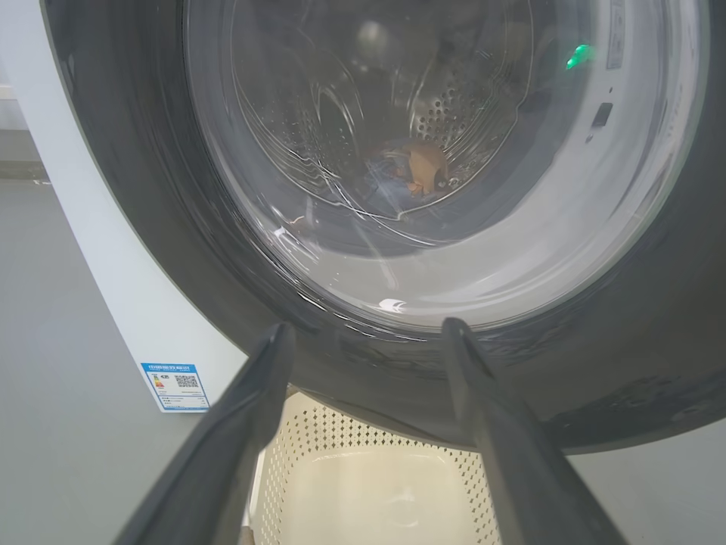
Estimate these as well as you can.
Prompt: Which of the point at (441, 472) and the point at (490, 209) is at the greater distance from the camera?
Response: the point at (441, 472)

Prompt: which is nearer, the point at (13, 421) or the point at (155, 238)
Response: the point at (155, 238)

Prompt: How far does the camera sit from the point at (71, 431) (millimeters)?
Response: ~522 millimeters

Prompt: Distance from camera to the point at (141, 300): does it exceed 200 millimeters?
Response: yes

